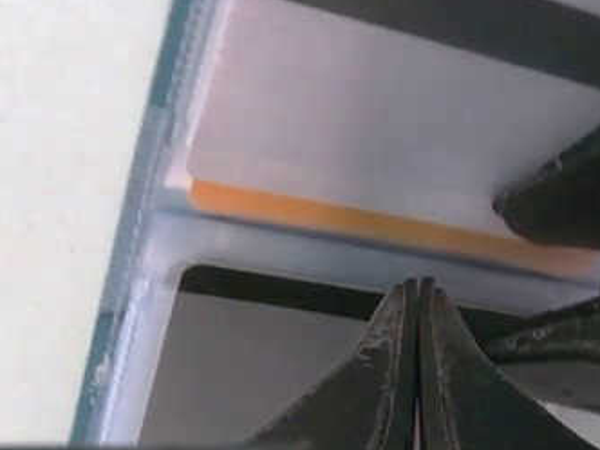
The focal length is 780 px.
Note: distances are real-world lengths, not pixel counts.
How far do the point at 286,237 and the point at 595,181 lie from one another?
0.057 metres

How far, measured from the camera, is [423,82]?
5.17 inches

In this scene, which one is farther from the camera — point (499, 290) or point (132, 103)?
point (499, 290)

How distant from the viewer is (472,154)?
140 mm

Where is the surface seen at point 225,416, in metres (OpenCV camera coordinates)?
(-0.014, 0.037, 0.157)

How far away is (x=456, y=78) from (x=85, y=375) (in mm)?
91

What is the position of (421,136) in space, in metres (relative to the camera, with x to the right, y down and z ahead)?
(0.022, -0.016, 0.137)

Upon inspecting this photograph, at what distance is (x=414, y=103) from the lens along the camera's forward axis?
134 millimetres

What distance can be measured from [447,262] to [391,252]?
0.47 inches

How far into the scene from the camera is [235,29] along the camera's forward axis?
12.2 centimetres

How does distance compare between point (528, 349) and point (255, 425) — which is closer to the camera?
point (528, 349)

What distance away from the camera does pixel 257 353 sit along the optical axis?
0.494 feet

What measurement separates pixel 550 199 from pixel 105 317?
0.085 metres

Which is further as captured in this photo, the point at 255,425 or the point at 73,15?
the point at 255,425

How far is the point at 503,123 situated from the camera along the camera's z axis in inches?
5.42

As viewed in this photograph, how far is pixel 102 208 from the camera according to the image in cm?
14.4

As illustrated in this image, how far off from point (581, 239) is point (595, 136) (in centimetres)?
2.4

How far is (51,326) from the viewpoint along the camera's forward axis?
0.509 feet

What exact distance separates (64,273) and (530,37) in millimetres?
94

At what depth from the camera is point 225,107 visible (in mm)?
130

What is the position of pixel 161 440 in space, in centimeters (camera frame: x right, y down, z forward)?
(-2.6, 4.2, 15.8)
